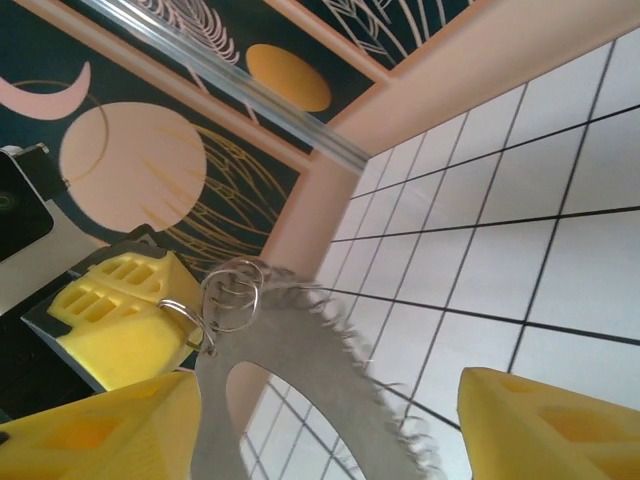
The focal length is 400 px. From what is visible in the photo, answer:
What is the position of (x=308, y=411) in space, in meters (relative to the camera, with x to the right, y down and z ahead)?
(-0.016, 0.240, 0.565)

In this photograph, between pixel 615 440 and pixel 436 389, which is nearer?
pixel 615 440

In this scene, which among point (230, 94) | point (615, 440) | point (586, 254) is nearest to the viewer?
point (615, 440)

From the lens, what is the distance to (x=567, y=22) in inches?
16.34

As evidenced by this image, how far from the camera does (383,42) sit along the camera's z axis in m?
0.559

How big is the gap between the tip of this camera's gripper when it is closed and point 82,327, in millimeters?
92

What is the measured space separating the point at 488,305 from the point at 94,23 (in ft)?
2.682

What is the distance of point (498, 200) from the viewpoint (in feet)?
1.393

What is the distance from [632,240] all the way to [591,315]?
0.201 feet

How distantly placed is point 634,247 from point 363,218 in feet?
1.557

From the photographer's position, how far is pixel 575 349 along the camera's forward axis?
279 mm

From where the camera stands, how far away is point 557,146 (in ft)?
1.267

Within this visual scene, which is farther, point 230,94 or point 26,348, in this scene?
point 230,94

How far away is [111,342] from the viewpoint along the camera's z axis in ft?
0.426

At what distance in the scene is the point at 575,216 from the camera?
33.1 centimetres

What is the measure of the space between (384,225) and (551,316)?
1.143 feet

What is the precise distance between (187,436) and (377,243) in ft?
1.831

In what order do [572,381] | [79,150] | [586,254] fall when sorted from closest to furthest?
1. [572,381]
2. [586,254]
3. [79,150]

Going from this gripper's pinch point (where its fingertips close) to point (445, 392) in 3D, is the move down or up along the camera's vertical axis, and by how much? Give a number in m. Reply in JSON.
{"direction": "down", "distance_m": 0.103}

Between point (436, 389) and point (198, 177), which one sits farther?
point (198, 177)

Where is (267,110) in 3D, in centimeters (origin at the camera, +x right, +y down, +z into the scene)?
(-10.9, -27.9, 82.3)

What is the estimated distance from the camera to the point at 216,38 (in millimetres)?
720

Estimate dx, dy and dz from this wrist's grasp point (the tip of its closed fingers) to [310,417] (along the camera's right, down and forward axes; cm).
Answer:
(-1.5, 20.8, 45.8)

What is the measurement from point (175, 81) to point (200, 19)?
13.5 cm

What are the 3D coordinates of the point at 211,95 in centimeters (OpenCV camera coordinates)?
(-21.9, -30.1, 79.6)

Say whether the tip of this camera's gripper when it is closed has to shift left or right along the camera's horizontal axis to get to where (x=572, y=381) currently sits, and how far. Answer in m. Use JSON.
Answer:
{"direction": "right", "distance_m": 0.172}

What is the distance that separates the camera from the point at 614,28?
0.391 meters
